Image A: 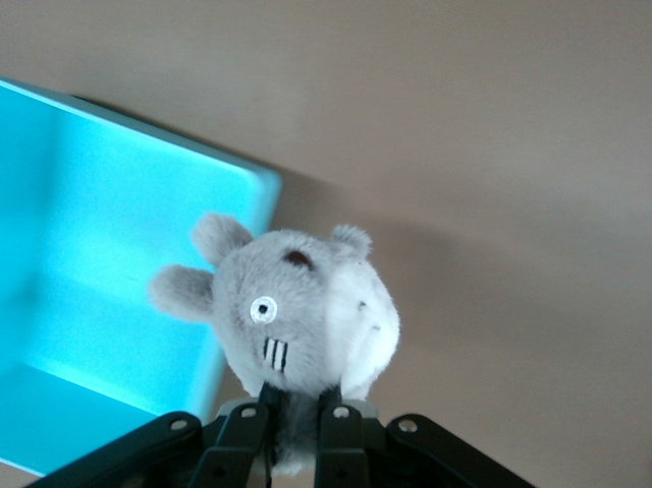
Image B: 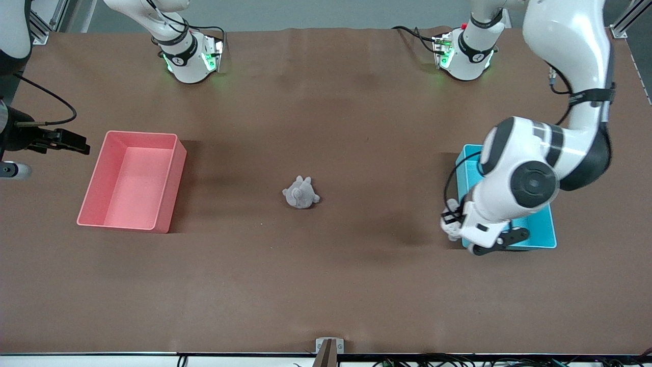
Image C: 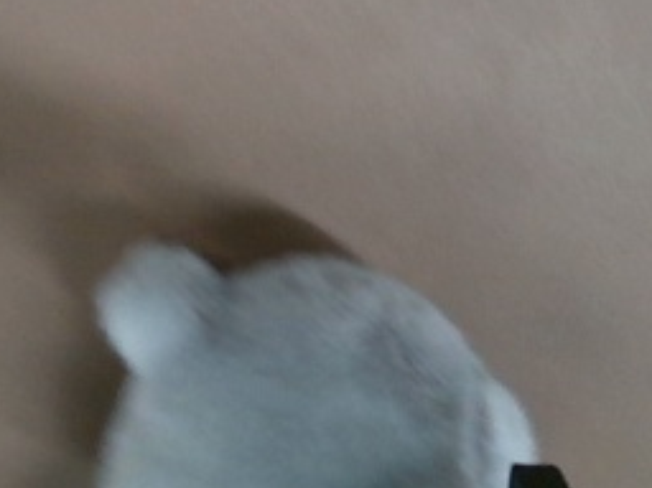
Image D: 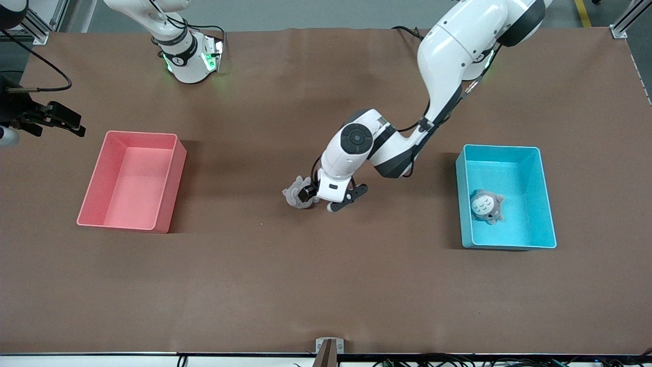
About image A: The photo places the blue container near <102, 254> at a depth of 16 inches.
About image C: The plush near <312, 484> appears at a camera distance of 8 inches.
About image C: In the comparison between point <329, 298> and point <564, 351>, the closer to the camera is point <329, 298>.
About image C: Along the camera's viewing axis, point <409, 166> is 9 inches out.
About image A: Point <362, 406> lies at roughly 5 inches from the camera.
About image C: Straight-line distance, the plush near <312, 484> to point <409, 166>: 3 inches.
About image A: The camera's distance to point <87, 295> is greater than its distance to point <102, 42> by 3 inches.
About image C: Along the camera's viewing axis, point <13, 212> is 9 inches out.
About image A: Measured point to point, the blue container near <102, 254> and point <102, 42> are 8 inches apart.
